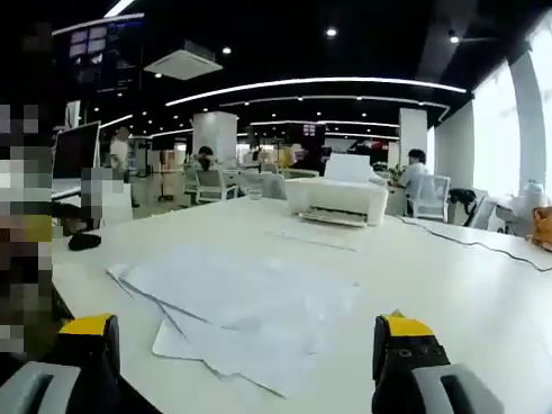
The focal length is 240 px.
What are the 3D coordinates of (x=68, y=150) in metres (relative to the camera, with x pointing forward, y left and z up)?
(0.676, 0.846, 0.247)

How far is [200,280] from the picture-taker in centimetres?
39.6

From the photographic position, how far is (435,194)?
2469 mm

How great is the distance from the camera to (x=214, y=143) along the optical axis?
4789mm

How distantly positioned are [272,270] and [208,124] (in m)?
4.884

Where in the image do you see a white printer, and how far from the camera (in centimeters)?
(337, 199), 92.7 centimeters

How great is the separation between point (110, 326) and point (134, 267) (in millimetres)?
402

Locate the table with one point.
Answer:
(470, 276)

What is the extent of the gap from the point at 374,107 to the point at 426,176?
351.6 cm

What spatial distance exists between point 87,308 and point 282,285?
0.337 meters

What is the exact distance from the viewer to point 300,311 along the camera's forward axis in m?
0.333

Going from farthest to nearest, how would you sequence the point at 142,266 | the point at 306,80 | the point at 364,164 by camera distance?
the point at 306,80 → the point at 364,164 → the point at 142,266

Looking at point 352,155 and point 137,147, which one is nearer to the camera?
point 352,155

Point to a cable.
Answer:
(481, 244)

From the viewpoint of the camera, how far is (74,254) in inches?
16.15

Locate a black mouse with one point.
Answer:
[84, 240]

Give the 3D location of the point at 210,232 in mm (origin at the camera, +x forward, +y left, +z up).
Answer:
(691, 195, -76)

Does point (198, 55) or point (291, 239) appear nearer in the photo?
point (291, 239)

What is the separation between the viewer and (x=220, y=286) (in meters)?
0.387

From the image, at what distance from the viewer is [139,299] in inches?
12.25

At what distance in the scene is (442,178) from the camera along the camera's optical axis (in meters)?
2.352
